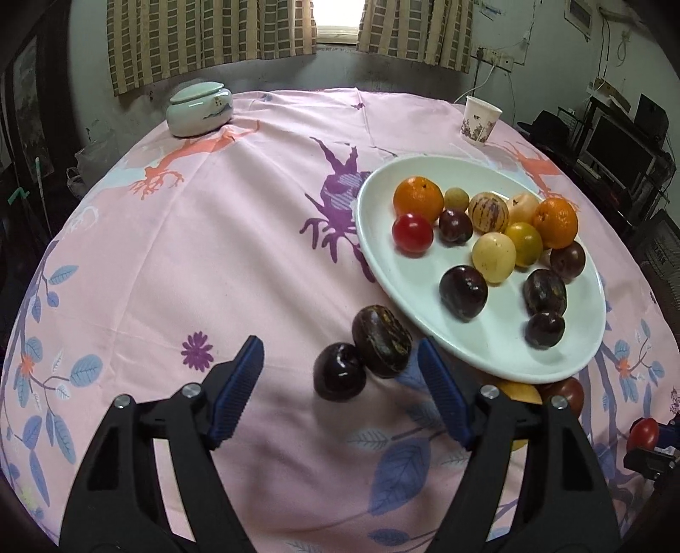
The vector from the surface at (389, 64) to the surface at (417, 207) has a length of 40.1 inches.
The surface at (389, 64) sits 32.3 inches from the camera.
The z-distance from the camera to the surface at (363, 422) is 4.9 inches.
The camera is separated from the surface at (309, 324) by 6.4 inches.
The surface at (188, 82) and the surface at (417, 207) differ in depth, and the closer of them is the surface at (417, 207).
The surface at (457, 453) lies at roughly 4.4 inches from the camera.
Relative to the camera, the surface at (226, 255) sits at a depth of 7.7 inches.
